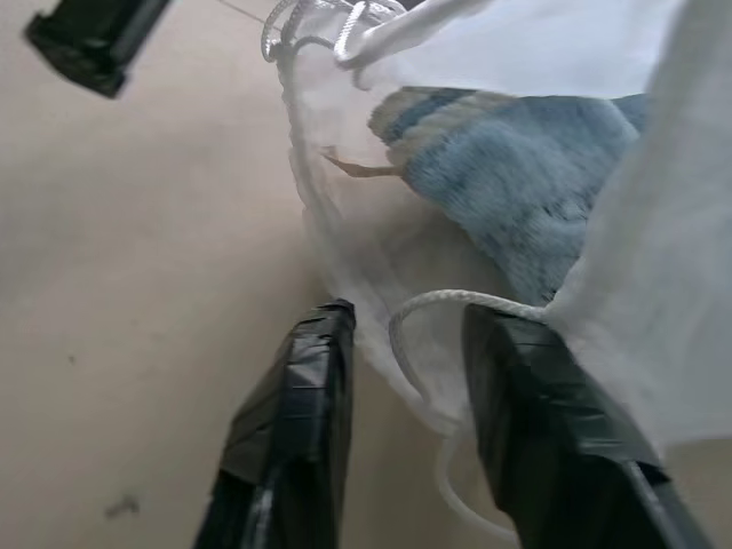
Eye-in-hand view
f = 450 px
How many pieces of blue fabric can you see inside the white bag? Just one.
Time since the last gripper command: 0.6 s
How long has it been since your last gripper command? 0.6 s
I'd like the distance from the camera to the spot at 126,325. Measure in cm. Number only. 14.8
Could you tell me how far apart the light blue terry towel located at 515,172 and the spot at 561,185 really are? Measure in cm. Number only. 1.1
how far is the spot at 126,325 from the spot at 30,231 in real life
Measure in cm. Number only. 6.4
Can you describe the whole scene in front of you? A white fabric bag with a cord lies open on a pale, beige surface, and a fluffy blue cloth with a striped edge is inside it. Two black gripper fingers reach in from the bottom of the view, near the bag's edge. Another black object shows at the top left.
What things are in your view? A white bag with white cord, a fluffy blue cloth with a striped edge, black gripper fingers, another black object and a pale surface.
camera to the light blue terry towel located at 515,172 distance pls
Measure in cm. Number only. 11.3
